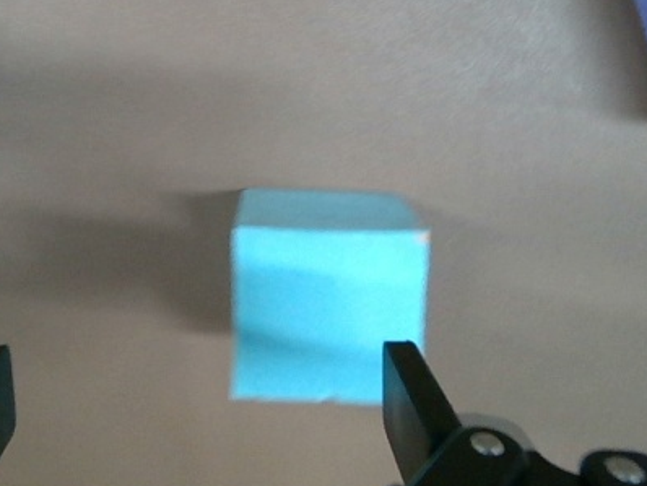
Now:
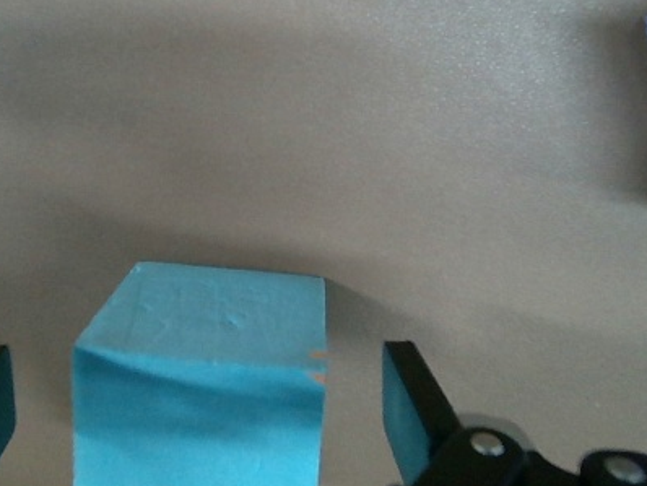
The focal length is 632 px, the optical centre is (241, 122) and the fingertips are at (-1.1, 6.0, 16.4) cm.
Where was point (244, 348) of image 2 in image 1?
[364, 224]
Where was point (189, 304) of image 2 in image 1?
[305, 207]
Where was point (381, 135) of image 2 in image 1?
[430, 82]
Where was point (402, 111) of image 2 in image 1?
[447, 61]
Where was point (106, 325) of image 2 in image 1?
[254, 220]
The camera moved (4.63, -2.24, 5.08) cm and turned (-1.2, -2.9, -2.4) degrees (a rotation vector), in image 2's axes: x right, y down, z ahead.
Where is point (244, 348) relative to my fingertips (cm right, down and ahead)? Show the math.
In image 1: (364, 224)
Lens distortion: small
With the camera's turn undone = (364, 224) rotated by (1.2, 2.9, 2.4) degrees = (393, 217)
Disparity in x = 393 - 244 = 149 px
Pixels from centre = 393 - 241 = 152 px
Depth = (focal length · move right - pixels from centre · move ahead) / disparity = (632 · 4.63 - 152 · 5.08) / 149 = (2926.16 - 772.16) / 149 = 2154 / 149 = 14.5 cm
Right of the camera = (x - centre x) · depth / focal length = (244 - 241) · 14.5 / 632 = 0.1 cm
Down from the camera = (y - centre y) · depth / focal length = (348 - 122) · 14.5 / 632 = 5.2 cm
Offset = (right, down, depth) - fingertips = (0.1, 5.2, 14.5) - (-1.1, 6.0, 16.4) = (1.2, -0.8, -1.9) cm
Is that point where the fingertips would close? yes
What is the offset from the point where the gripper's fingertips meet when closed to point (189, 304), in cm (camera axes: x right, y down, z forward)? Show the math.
In image 1: (305, 207)
Lens distortion: small
With the camera's turn undone = (305, 207) rotated by (1.2, 2.9, 2.4) degrees = (334, 197)
Disparity in x = 334 - 189 = 145 px
Pixels from centre = 334 - 241 = 93 px
Depth = (focal length · move right - pixels from centre · move ahead) / disparity = (632 · 4.63 - 93 · 5.08) / 145 = (2926.16 - 472.44) / 145 = 2453.72 / 145 = 16.9 cm
Right of the camera = (x - centre x) · depth / focal length = (189 - 241) · 16.9 / 632 = -1.4 cm
Down from the camera = (y - centre y) · depth / focal length = (304 - 122) · 16.9 / 632 = 4.9 cm
Offset = (right, down, depth) - fingertips = (-1.4, 4.9, 16.9) - (-1.1, 6.0, 16.4) = (-0.3, -1.1, 0.5) cm
Is that point where the fingertips would close? maybe
